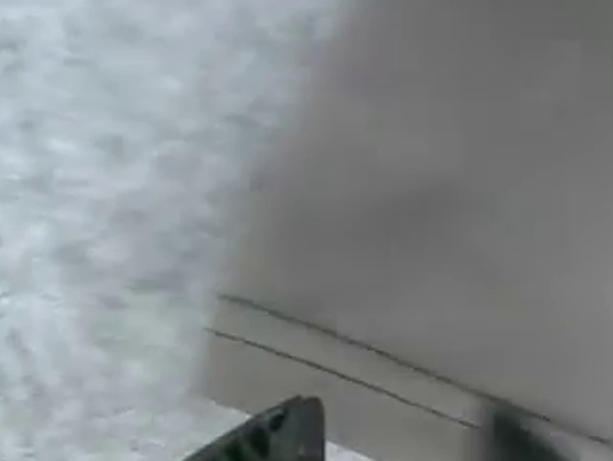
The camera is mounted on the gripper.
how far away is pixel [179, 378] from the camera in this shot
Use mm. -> 208 mm
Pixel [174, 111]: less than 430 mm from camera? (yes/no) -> yes
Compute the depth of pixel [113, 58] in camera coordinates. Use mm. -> 185 mm
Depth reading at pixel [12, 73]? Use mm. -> 188 mm
